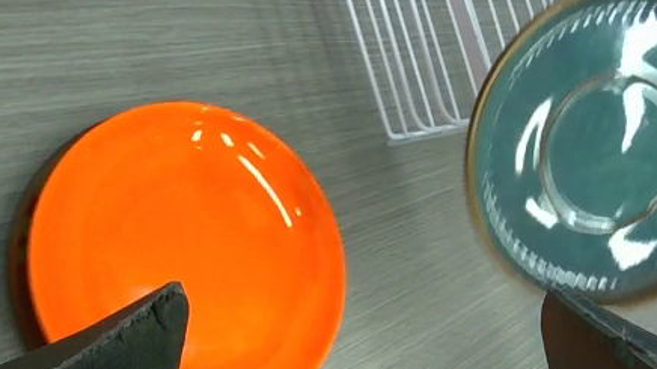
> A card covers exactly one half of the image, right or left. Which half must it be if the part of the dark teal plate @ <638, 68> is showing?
left
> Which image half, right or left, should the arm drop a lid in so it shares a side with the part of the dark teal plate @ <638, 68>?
right
